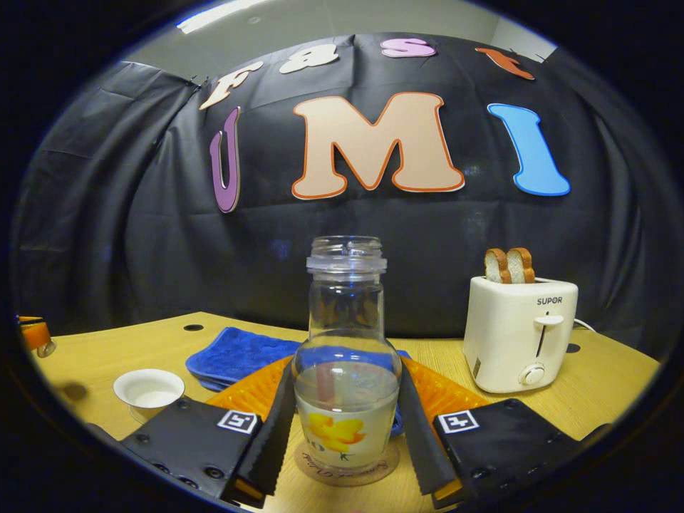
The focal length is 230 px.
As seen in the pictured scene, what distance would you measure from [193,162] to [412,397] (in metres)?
0.885

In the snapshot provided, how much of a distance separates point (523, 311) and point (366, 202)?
1.148 ft

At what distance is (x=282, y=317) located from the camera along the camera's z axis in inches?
21.31

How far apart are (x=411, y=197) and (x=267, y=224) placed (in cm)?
33.1

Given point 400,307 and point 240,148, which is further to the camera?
point 240,148

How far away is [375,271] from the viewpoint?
0.330 ft

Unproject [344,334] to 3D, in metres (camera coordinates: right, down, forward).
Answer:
(0.001, 0.041, 0.098)

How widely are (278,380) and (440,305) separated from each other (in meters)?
0.391

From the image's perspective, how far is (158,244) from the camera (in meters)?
0.616

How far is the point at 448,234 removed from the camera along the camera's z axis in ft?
1.293

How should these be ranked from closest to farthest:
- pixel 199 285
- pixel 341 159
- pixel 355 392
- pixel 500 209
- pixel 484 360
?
pixel 355 392 → pixel 484 360 → pixel 500 209 → pixel 341 159 → pixel 199 285

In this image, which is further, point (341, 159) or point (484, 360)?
point (341, 159)

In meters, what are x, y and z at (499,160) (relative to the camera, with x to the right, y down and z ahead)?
(0.320, -0.229, 0.343)

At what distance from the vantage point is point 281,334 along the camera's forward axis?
50.1 cm

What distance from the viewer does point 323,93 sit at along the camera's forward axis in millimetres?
448

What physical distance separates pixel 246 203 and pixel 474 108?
24.43 inches

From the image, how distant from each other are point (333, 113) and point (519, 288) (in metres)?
0.532

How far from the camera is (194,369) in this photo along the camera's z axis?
0.232m

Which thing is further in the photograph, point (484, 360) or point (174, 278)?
point (174, 278)

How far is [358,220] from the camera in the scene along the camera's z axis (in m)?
0.444

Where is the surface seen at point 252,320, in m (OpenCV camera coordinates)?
(-0.254, 0.204, 0.580)

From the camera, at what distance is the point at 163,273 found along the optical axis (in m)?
0.631

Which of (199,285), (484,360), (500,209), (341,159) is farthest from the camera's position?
(199,285)
